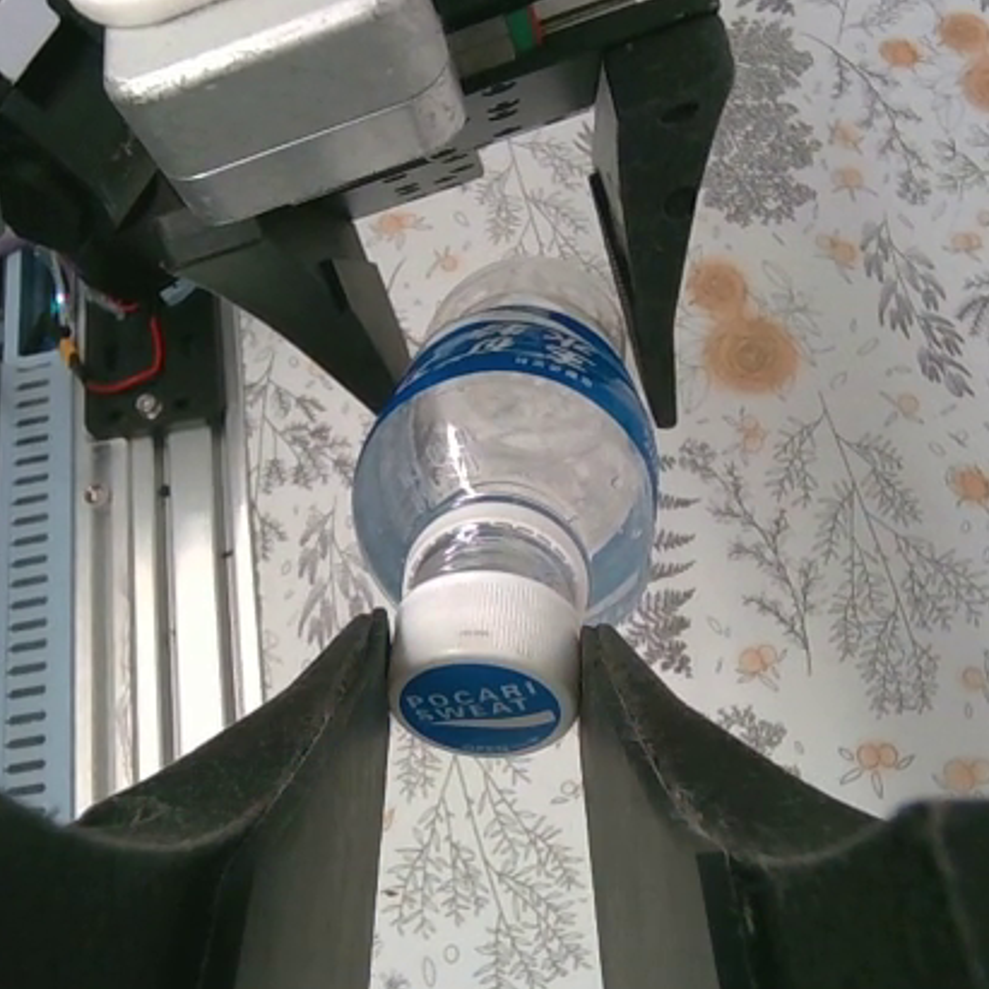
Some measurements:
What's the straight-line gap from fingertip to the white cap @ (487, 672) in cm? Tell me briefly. Close to 1.3 cm.
